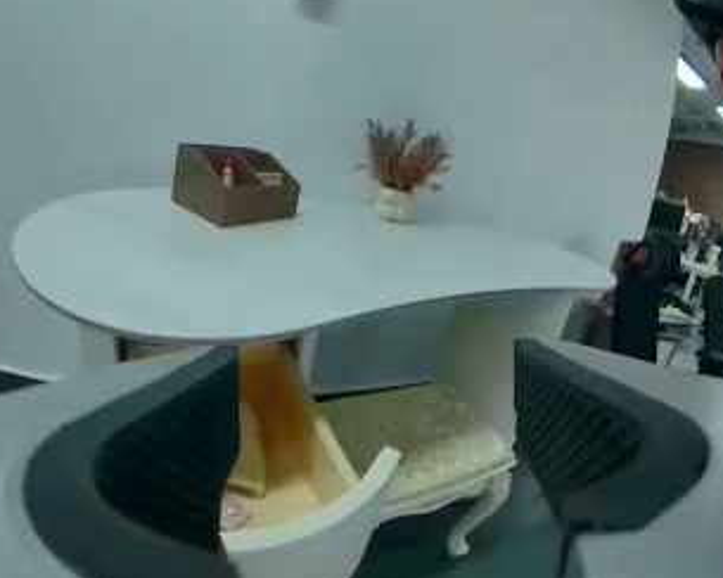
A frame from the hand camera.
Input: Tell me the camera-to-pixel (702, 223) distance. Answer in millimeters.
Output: Roughly 2697 mm.
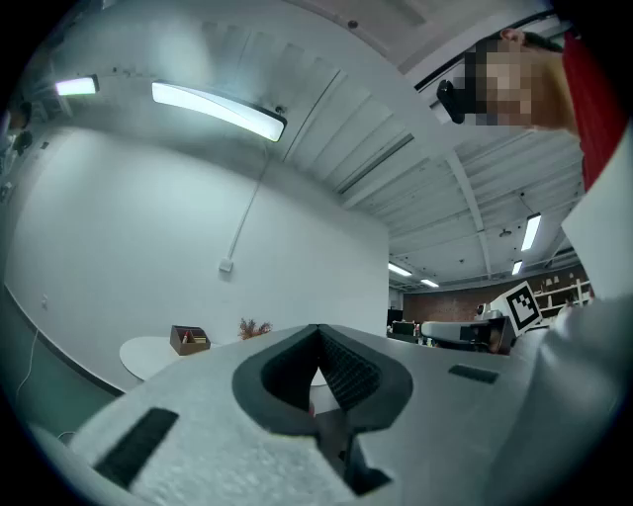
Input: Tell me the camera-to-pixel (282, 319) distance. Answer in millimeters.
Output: Roughly 1162 mm.
